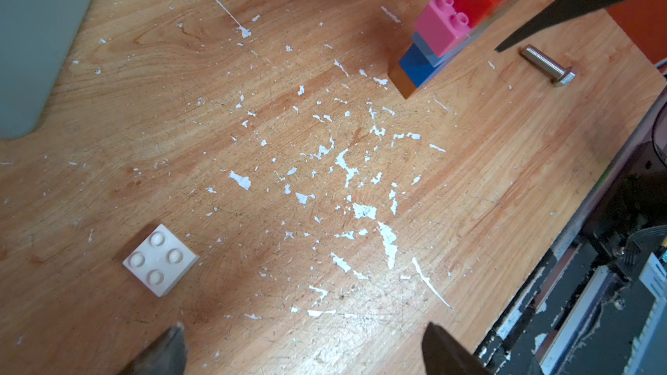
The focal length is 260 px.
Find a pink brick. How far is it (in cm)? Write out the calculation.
Position in the image: (441, 24)
Edges: (427, 4), (458, 44)
Size in the image = √((458 - 427)² + (44 - 4)²) = 51 px
True size ≈ 3.4 cm
Distance from the camera = focal length · true size / size in the image = 260 · 3.4 / 51 = 17.3 cm
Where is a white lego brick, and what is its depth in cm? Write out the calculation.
Position in the image: (162, 258)
Edges: (141, 243), (180, 278)
Size in the image = √((180 - 141)² + (278 - 243)²) = 52 px
True size ≈ 3.4 cm
Distance from the camera = focal length · true size / size in the image = 260 · 3.4 / 52 = 17.0 cm
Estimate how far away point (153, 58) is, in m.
0.23
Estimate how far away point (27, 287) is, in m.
0.17
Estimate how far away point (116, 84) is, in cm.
21.6
